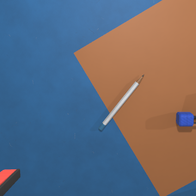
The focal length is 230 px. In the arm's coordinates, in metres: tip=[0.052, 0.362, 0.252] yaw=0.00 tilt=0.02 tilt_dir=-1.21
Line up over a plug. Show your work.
Plug: at (186, 119)
Where the gripper would land: (120, 92)
Offset right in the image ≈ 0.117 m
Offset up in the image ≈ -0.046 m
Image right, in the arm's axes = (cos(yaw), sin(yaw)) = (cos(0.00), sin(0.00)) = (1.000, 0.000)
Image up, in the arm's axes = (-sin(yaw), cos(yaw)) = (0.000, 1.000)
Move = offset right * image right + offset up * image up = 0.117 * (1.000, 0.000) + (-0.046) * (0.000, 1.000) = (0.117, -0.046) m
Goal = tip + move = (0.052, 0.362) + (0.117, -0.046) = (0.169, 0.316) m
Length of the move = sqrt(0.117^2 + (-0.046)^2) = 0.126 m
Lined up before the move (within 0.02 m)? 0.126 >= 0.02, so no
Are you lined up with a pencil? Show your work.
Pencil: at (120, 103)
Where the gripper would land: (120, 92)
Offset right in the image ≈ -0.001 m
Offset up in the image ≈ -0.020 m
Image right, in the arm's axes = (cos(yaw), sin(yaw)) = (cos(0.00), sin(0.00)) = (1.000, 0.000)
Image up, in the arm's axes = (-sin(yaw), cos(yaw)) = (0.000, 1.000)
Move = offset right * image right + offset up * image up = -0.001 * (1.000, 0.000) + (-0.020) * (0.000, 1.000) = (-0.001, -0.020) m
Goal = tip + move = (0.052, 0.362) + (-0.001, -0.020) = (0.051, 0.342) m
Length of the move = sqrt((-0.001)^2 + (-0.020)^2) = 0.02002 m
Lined up (within 0.02 m)? 0.02002 >= 0.02, so no
